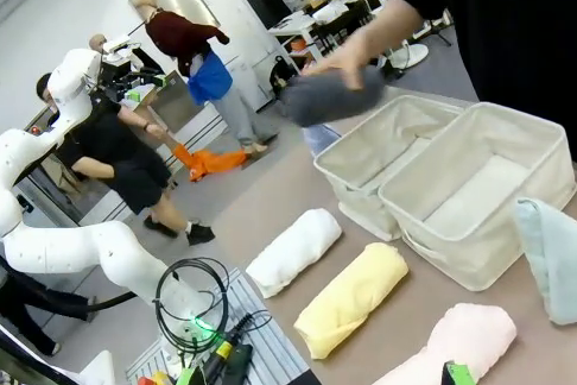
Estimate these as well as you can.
I need the width of the yellow roll near column 355, row 292. [millimetres]
87 millimeters
Work out how long the yellow roll near column 355, row 292 is. [millimetres]
215 millimeters
Let me know the length of the white roll near column 305, row 241. [millimetres]
208 millimeters
The white roll near column 305, row 241: how wide? [millimetres]
88 millimeters
Can you tell me which is farther away, the white roll near column 305, row 241 or the yellow roll near column 355, row 292?
The white roll
Camera distance of the pink towel? [millimetres]
545 millimeters
